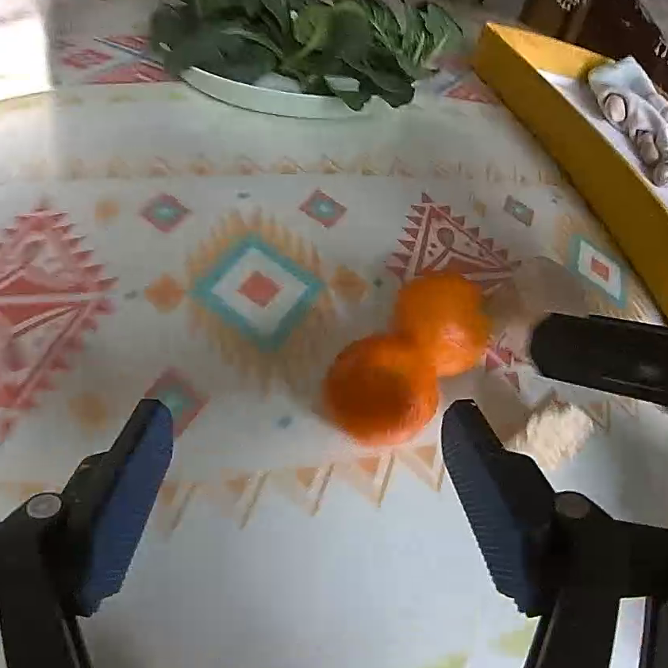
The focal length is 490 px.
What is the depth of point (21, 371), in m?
0.143
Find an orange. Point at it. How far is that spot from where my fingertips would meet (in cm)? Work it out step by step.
Where the fingertips would meet: at (306, 405), depth: about 13.1 cm
Orange: at (378, 389), depth: about 13.8 cm
Forward = object depth - fingertip depth = 13.8 - 13.1 = 0.7 cm
Right of the fingertips: about 2.1 cm
Down from the fingertips: about -0.3 cm
Straight-line distance = sqrt(forward^2 + right^2 + down^2) = sqrt(0.7^2 + 2.1^2 + (-0.3)^2) = 2.2 cm
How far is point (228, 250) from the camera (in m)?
0.194
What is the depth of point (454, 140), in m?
0.285
